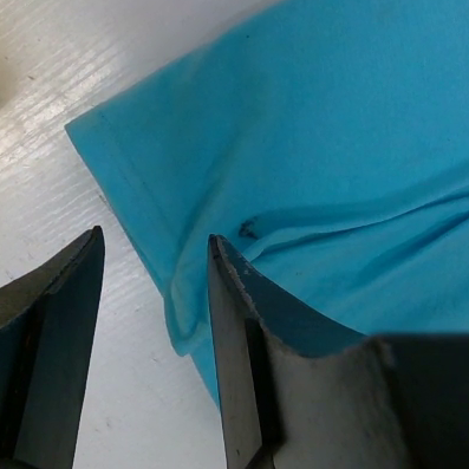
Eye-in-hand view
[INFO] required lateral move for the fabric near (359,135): Right
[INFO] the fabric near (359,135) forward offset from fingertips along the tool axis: 0.084 m
